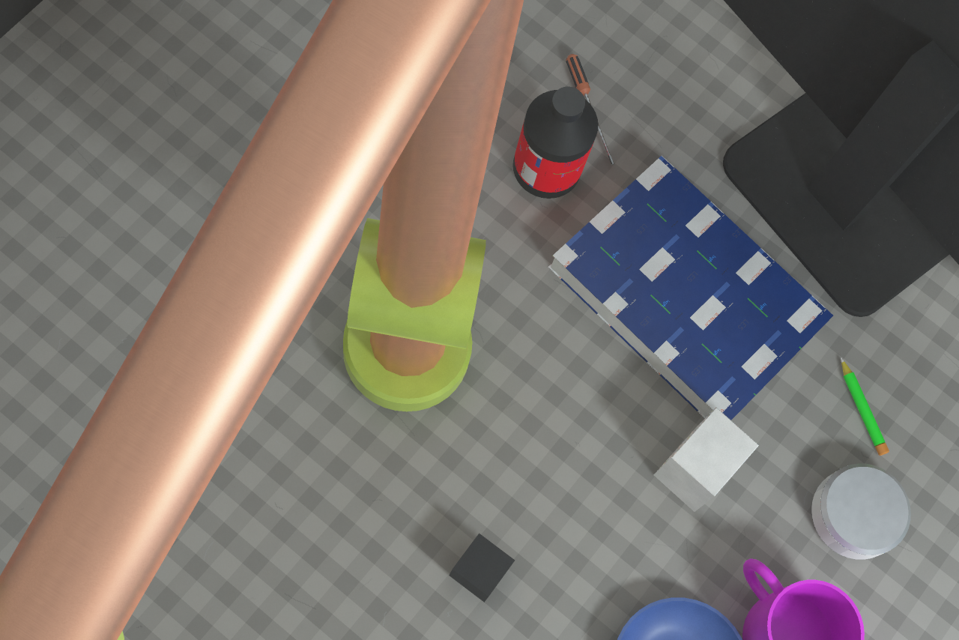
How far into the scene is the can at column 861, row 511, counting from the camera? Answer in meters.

I'd say 1.27 meters.

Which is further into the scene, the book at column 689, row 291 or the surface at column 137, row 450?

The book at column 689, row 291.

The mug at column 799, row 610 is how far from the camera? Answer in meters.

Its depth is about 1.26 meters.

